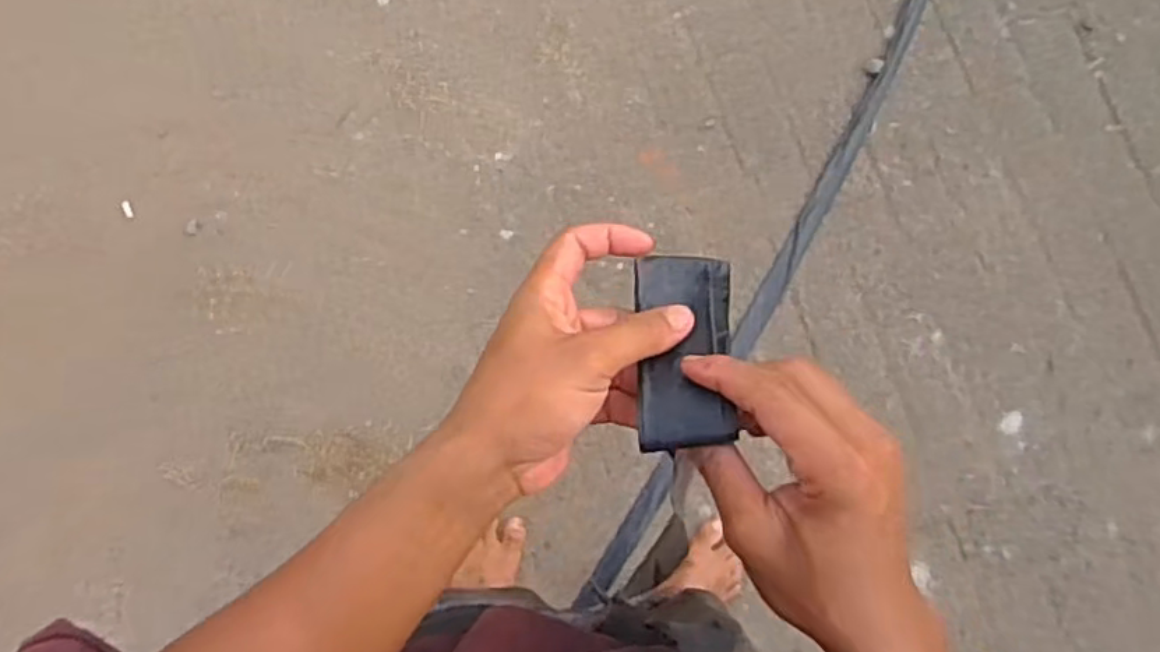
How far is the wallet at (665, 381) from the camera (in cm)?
42.2
